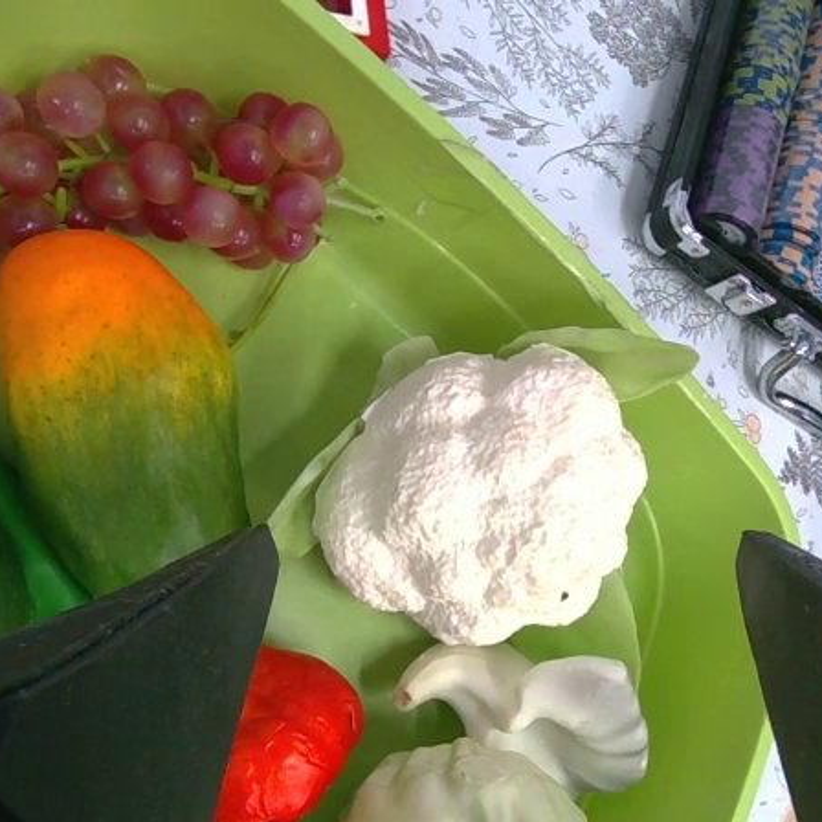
Suppose the planner mirrors the frame horizontally. Which side, right or left, holds the food at (107,340)?
Right

Were the wrist camera rolled upside down about its lens axis, would the round cauliflower at (479,490) show up to the right or left of the food at (107,340)?
Left

If you index the photo as a matrix with rows counted from the top, does the food at (107,340) sit in an earlier row than the round cauliflower at (479,490)?
Yes

Using the usual image convention with the origin at the top-left corner, which has a smaller row index: the food at (107,340) or the round cauliflower at (479,490)?
The food

